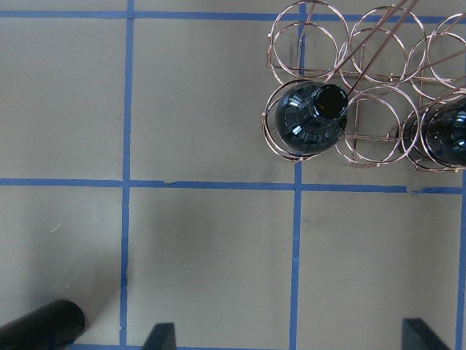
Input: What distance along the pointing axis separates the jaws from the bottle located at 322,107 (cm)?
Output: 12.2 centimeters.
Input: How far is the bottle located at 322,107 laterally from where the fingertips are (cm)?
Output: Right: 3.4 centimeters.
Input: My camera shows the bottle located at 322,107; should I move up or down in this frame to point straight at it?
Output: Up.
